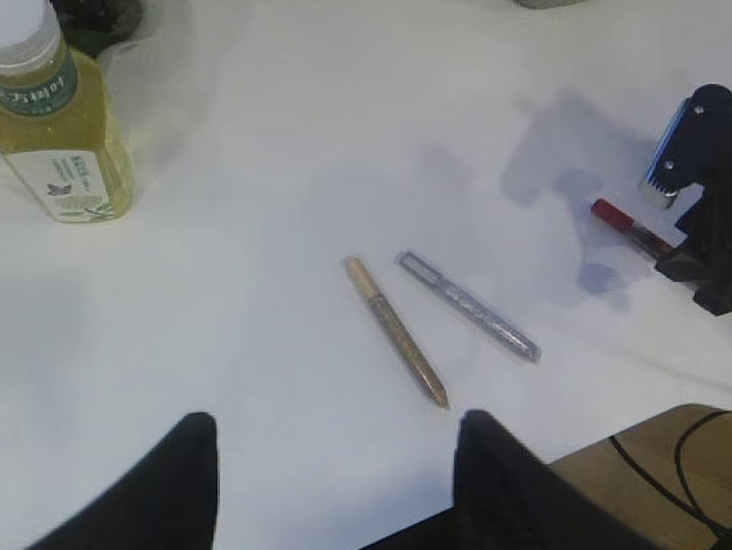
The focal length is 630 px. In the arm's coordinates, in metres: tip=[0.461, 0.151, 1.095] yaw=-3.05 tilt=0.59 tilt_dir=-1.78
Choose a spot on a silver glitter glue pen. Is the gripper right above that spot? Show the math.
Silver glitter glue pen: pixel (484, 316)
Going straight down, the gripper lands at: (239, 423)
Offset right in the picture ~ 0.180 m
Offset up in the picture ~ 0.080 m
Picture right, in the arm's axes = (cos(yaw), sin(yaw)) = (cos(-3.05), sin(-3.05)) = (-0.996, -0.091)
Picture up, in the arm's axes = (-sin(yaw), cos(yaw)) = (0.091, -0.996)
Move = offset right * picture right + offset up * picture up = 0.180 * (-0.996, -0.091) + 0.080 * (0.091, -0.996) = (-0.172, -0.096) m
New position = tip + move = (0.461, 0.151) + (-0.172, -0.096) = (0.289, 0.055) m
Length of the move = sqrt((-0.172)**2 + (-0.096)**2) = 0.197 m
Lined up (within 0.02 m)? 0.197 >= 0.02, so no
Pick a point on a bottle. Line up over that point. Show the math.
Bottle: pixel (46, 119)
Going straight down, the gripper lands at: (239, 423)
Offset right in the picture ~ -0.106 m
Offset up in the picture ~ 0.146 m
Picture right, in the arm's axes = (cos(yaw), sin(yaw)) = (cos(-3.05), sin(-3.05)) = (-0.996, -0.091)
Picture up, in the arm's axes = (-sin(yaw), cos(yaw)) = (0.091, -0.996)
Move = offset right * picture right + offset up * picture up = -0.106 * (-0.996, -0.091) + 0.146 * (0.091, -0.996) = (0.119, -0.136) m
New position = tip + move = (0.461, 0.151) + (0.119, -0.136) = (0.580, 0.015) m
Length of the move = sqrt(0.119**2 + (-0.136)**2) = 0.181 m
Lined up already (within 0.02 m)? 0.181 >= 0.02, so no
